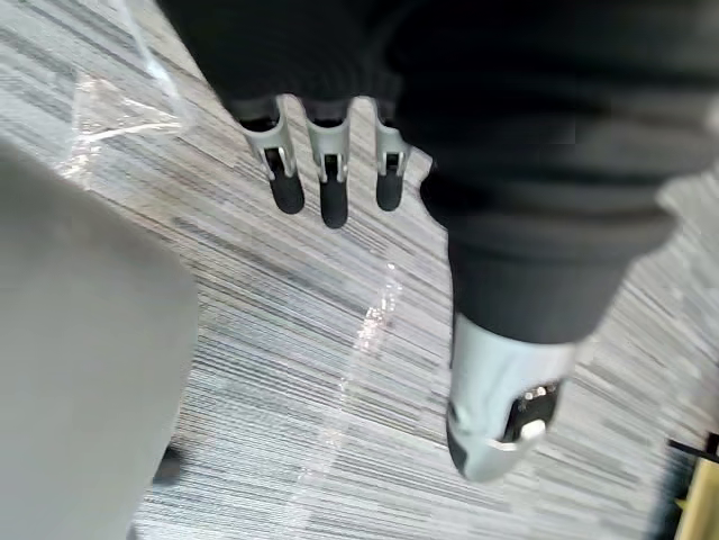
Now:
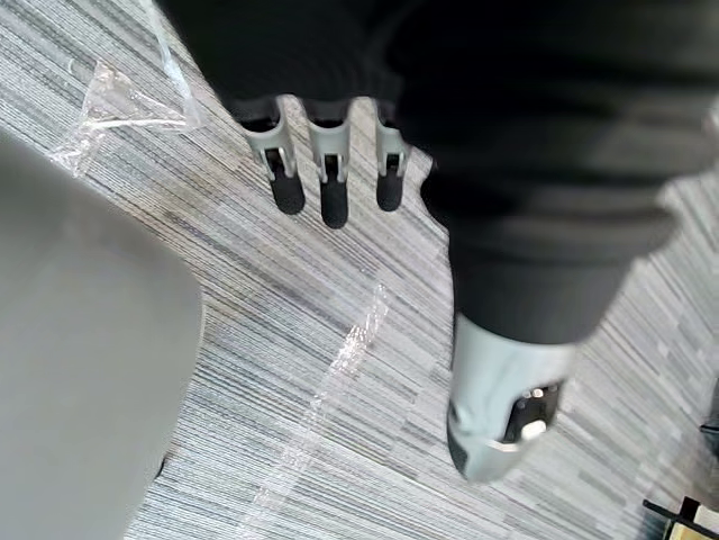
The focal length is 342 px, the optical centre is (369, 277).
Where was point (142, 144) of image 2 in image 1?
[138, 152]
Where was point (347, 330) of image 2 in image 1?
[364, 312]
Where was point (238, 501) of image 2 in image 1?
[284, 482]
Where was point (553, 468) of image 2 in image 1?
[576, 419]
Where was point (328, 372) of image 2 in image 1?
[351, 355]
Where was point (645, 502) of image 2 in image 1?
[669, 441]
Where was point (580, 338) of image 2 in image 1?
on the gripper
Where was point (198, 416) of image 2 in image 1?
[235, 410]
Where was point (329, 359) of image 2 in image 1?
[351, 342]
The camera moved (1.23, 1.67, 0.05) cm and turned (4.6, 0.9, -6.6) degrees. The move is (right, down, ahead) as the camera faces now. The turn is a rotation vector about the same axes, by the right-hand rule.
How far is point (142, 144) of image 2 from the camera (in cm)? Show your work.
Same point in image 1: (138, 152)
Lens distortion: small
Without the rotation = (138, 152) rotated by (-4.6, -0.9, 6.6) degrees = (151, 156)
Disparity in y = 156 - 144 = 12 px
Pixels from centre = 156 - 277 = -121 px
Depth = (focal length × move down - pixels from centre × move ahead) / disparity = (342 × 1.67 - (-121) × 0.05) / 12 = (571.14 - (-6.05)) / 12 = 577.19 / 12 = 48.1 cm
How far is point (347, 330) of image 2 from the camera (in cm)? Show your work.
Same point in image 1: (364, 312)
Lens distortion: small
Without the rotation = (364, 312) rotated by (-4.6, -0.9, 6.6) degrees = (353, 339)
Disparity in y = 339 - 330 = 9 px, too small to triangulate
Estimated depth ≈ 63.6 cm
